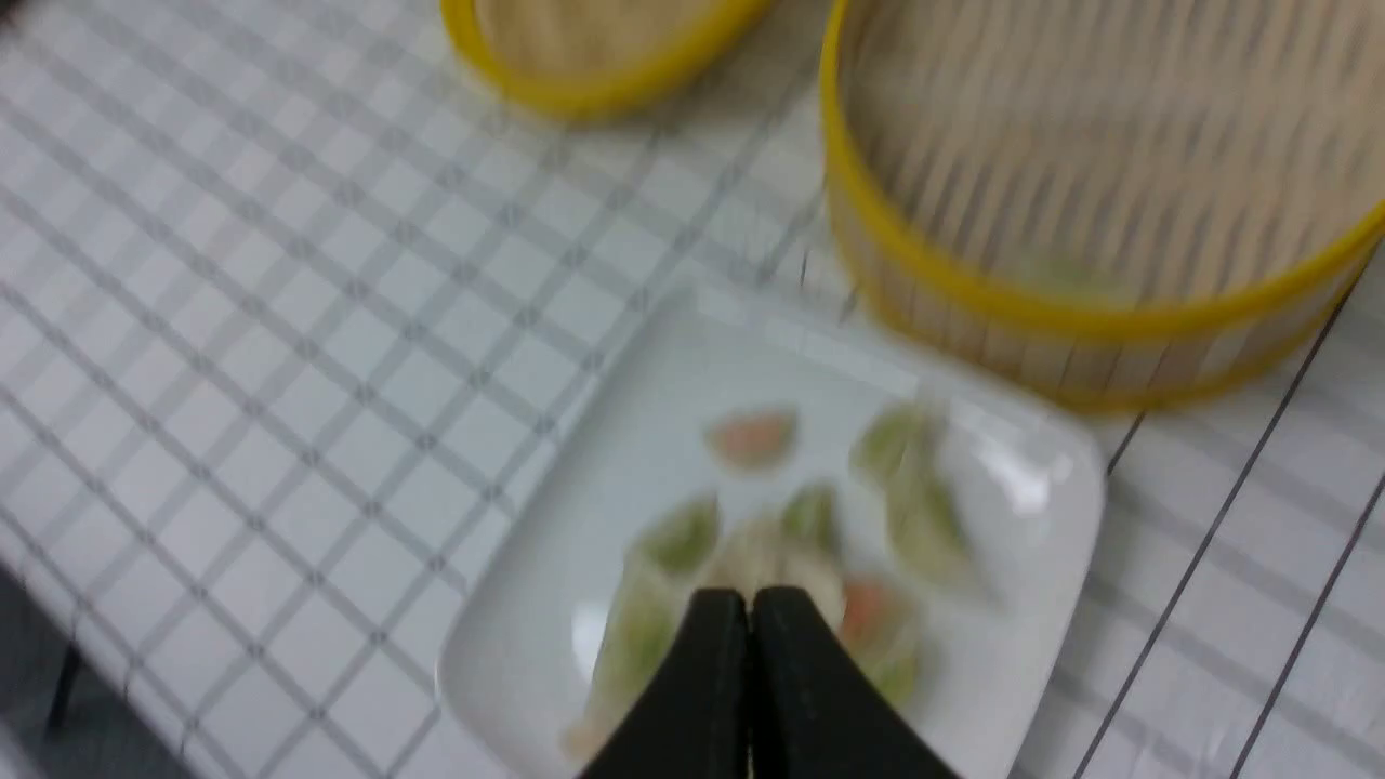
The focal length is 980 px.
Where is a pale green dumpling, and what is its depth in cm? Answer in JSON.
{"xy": [675, 544], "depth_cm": 45.5}
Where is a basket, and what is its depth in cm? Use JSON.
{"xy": [1122, 136], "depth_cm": 46.7}
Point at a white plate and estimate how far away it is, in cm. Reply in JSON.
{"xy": [728, 353], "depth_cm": 49.7}
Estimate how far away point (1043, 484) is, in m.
0.42
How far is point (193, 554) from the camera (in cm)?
52.2
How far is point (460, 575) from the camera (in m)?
0.49
